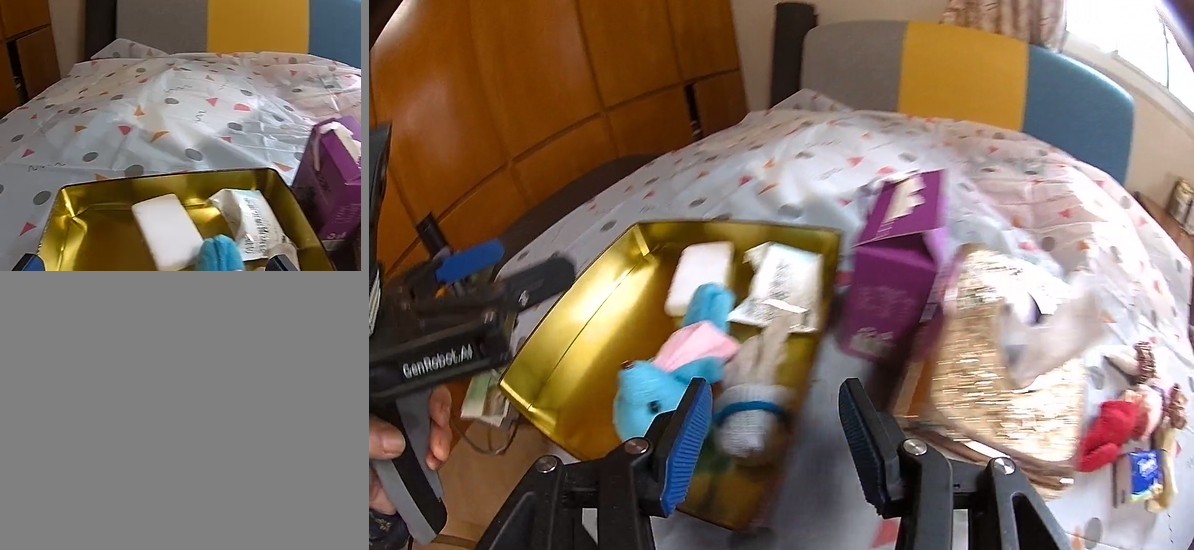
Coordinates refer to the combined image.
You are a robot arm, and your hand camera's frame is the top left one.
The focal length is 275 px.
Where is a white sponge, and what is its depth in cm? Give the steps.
Pixel: (168, 233)
Edges: (145, 242), (192, 221)
Apparent size = sqrt((192 - 145)^2 + (242 - 221)^2) = 51 px
Actual size ≈ 5.8 cm
Distance = focal length * actual size / apparent size = 275 * 5.8 / 51 = 31.3 cm
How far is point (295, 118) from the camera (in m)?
0.584
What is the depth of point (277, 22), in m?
0.809
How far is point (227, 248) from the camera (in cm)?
24.2
